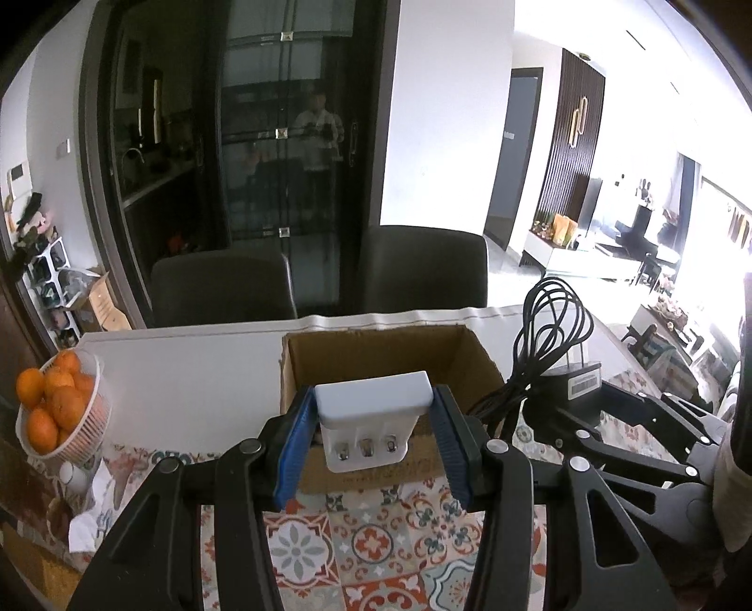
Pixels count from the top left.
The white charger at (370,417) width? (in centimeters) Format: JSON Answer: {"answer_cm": 4.3}
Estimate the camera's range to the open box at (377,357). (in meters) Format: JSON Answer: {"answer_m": 0.374}
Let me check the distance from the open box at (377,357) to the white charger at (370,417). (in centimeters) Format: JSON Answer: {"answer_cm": 26.1}
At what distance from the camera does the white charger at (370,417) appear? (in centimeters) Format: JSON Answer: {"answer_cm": 11.3}
